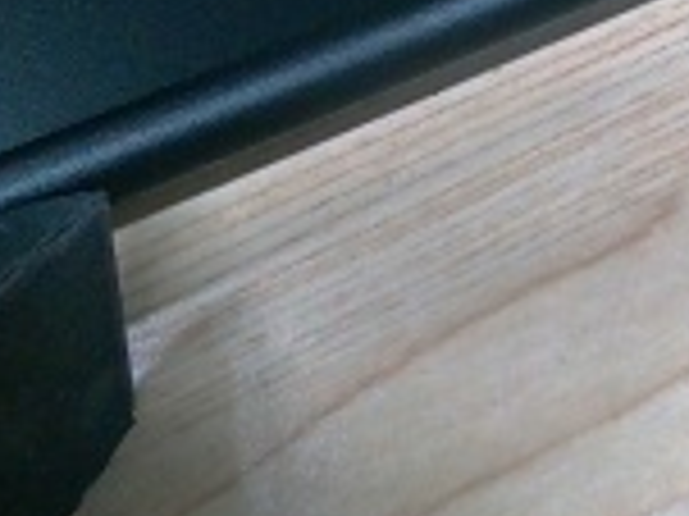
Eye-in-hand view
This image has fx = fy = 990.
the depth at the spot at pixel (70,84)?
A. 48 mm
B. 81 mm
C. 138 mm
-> C
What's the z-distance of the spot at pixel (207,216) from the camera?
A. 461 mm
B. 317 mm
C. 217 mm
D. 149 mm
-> D
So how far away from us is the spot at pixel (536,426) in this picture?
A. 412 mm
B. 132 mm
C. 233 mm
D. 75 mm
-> B
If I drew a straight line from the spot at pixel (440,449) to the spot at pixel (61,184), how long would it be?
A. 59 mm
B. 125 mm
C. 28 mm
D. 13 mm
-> A
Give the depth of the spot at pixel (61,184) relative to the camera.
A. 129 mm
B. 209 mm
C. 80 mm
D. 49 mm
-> A
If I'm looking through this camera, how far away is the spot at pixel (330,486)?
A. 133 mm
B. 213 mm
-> A
